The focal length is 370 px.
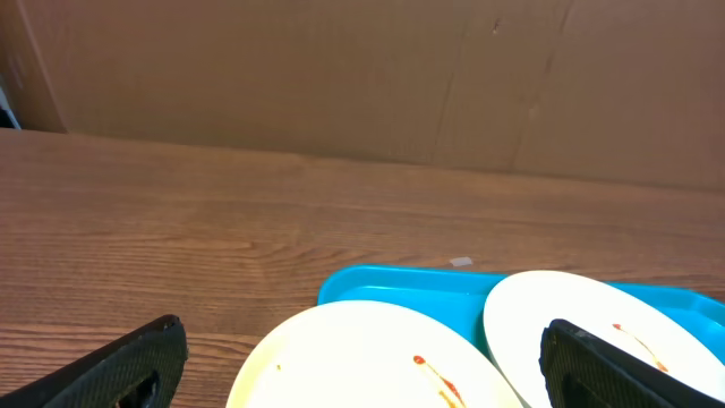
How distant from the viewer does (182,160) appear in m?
0.545

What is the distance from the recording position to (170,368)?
3.47 inches

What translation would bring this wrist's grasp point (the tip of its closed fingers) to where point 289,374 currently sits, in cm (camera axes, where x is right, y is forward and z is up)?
(-5.0, 15.2, -8.1)

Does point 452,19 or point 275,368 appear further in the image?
point 452,19

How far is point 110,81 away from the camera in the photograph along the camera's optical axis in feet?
1.858

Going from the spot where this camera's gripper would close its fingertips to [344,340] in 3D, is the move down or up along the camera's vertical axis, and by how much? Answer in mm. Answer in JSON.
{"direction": "down", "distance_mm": 68}

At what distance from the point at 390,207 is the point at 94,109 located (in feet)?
1.670

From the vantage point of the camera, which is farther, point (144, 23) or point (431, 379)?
point (144, 23)

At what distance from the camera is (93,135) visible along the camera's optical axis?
1.914ft

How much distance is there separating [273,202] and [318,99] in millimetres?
199

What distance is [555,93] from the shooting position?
576 mm

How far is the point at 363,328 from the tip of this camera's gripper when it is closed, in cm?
19.6

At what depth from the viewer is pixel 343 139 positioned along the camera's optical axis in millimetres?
614

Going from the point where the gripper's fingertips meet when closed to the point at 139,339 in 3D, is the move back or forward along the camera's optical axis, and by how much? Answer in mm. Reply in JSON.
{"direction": "back", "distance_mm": 18}

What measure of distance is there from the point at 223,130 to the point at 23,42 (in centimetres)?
30.4

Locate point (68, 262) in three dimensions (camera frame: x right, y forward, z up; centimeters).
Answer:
(-27.7, 34.0, -5.3)

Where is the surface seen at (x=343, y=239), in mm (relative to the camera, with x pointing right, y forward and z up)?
(-24, 420, -39)

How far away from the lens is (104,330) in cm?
28.2

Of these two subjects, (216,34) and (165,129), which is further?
(165,129)

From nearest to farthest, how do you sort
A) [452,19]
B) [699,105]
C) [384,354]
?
1. [384,354]
2. [452,19]
3. [699,105]

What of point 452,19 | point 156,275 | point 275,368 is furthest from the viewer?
point 452,19

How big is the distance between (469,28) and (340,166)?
0.902 feet

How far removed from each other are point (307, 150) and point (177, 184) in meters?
0.217

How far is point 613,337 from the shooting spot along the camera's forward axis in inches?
12.90

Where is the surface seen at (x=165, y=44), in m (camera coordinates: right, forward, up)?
(-0.293, 0.537, 0.236)

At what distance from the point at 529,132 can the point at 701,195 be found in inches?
14.10

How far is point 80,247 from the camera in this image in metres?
0.359
